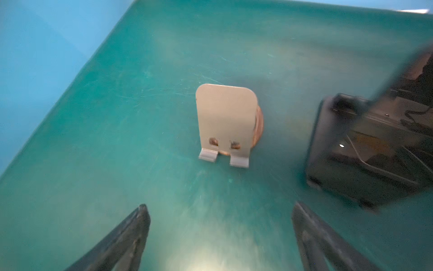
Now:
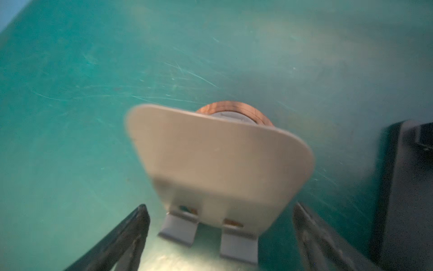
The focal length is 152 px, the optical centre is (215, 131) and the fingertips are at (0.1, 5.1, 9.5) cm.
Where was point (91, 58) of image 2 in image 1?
[149, 73]
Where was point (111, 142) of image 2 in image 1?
[166, 119]
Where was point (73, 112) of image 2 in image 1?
[141, 104]
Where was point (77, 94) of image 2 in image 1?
[142, 94]
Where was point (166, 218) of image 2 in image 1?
[202, 151]
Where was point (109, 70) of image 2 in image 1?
[160, 79]
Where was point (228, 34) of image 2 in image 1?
[231, 54]
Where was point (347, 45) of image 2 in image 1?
[301, 58]
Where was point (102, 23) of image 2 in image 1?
[153, 52]
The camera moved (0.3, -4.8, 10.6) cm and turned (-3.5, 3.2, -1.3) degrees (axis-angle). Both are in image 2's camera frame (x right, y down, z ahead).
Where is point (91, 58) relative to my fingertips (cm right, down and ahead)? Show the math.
Match in image 1: (149, 73)
Lens distortion: small
With the camera's turn undone = (149, 73) rotated by (3.5, -3.2, 1.3) degrees = (138, 59)
Shift in x = 138 − 91 = 47 px
Pixels from centre = 138 − 215 = -77 px
Depth = (focal length × move right − pixels from centre × move ahead) / shift = (152 × 0.3 − (-77) × 10.6) / 47 = (45.6 − (-816.2)) / 47 = 861.8 / 47 = 18.3 cm
Right of the camera ≈ -15.0 cm
Down from the camera ≈ -8.1 cm
From the fingertips = (right, down, depth) − fingertips = (-15.0, -8.1, 18.3) − (0.1, 5.1, 9.5) = (-15.1, -13.2, 8.8) cm
Is that point where the fingertips would close? no
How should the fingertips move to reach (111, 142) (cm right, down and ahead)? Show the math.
Match in image 1: (166, 119)
Lens distortion: small
With the camera's turn undone = (166, 119) rotated by (3.5, -3.2, 1.3) degrees = (156, 108)
Shift in x = 156 − 111 = 45 px
Pixels from centre = 156 − 215 = -59 px
Depth = (focal length × move right − pixels from centre × move ahead) / shift = (152 × 0.3 − (-59) × 10.6) / 45 = (45.6 − (-625.4)) / 45 = 671 / 45 = 14.9 cm
Right of the camera = (x − centre x) × depth / focal length = (111 − 215) × 14.9 / 152 = -10.2 cm
Down from the camera = (y − centre y) × depth / focal length = (142 − 131) × 14.9 / 152 = 1.1 cm
From the fingertips = (right, down, depth) − fingertips = (-10.2, 1.1, 14.9) − (0.1, 5.1, 9.5) = (-10.3, -4.0, 5.4) cm
Is that point where the fingertips would close? no
